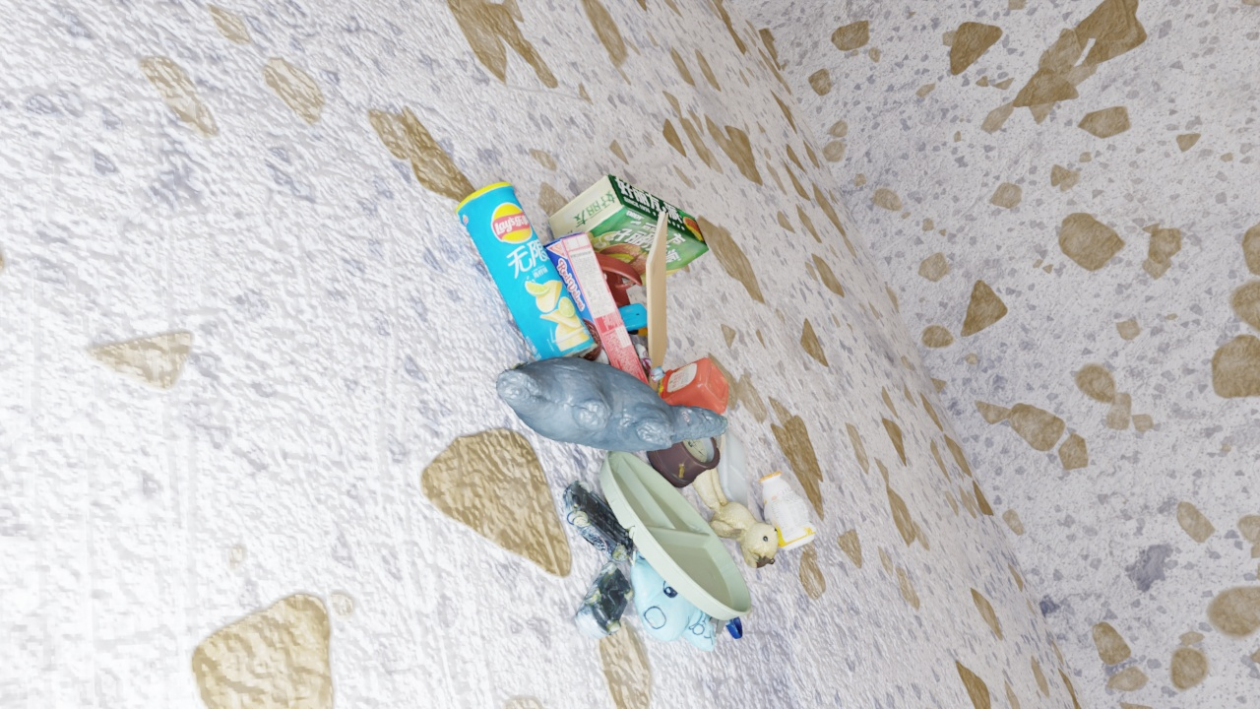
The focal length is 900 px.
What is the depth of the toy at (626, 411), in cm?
94.4
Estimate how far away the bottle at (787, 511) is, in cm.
130.2
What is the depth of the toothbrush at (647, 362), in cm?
107.3
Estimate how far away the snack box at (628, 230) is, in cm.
126.6
